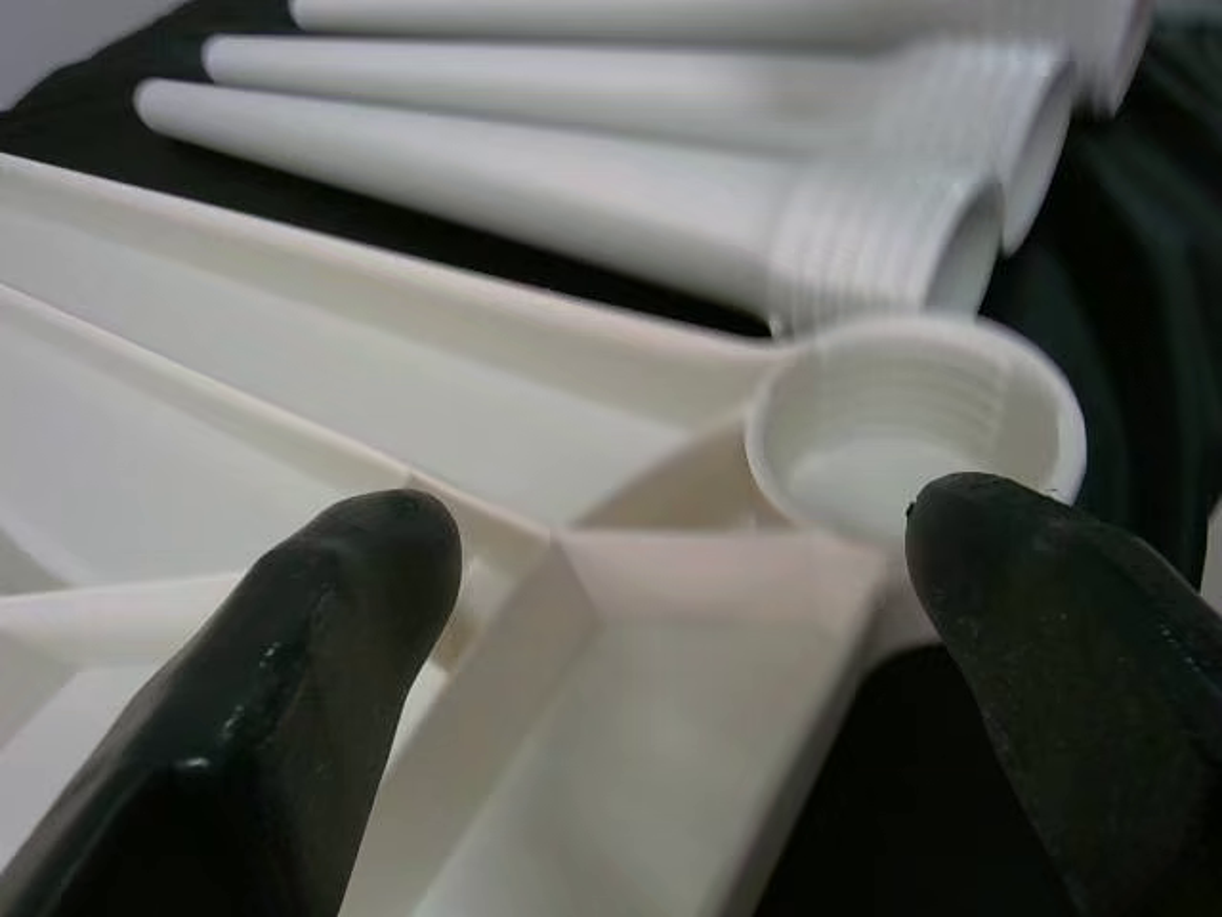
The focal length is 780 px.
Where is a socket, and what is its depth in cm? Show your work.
Pixel: (917, 430)
Edges: (751, 465), (1067, 384)
Span in the image = √((1067 − 751)² + (465 − 384)²) = 326 px
Real span ≈ 6.0 cm
Depth = focal length × real span / span in the image = 780 × 6.0 / 326 = 14.4 cm
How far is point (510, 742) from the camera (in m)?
0.14
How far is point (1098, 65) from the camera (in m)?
0.23
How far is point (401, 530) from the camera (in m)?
0.09
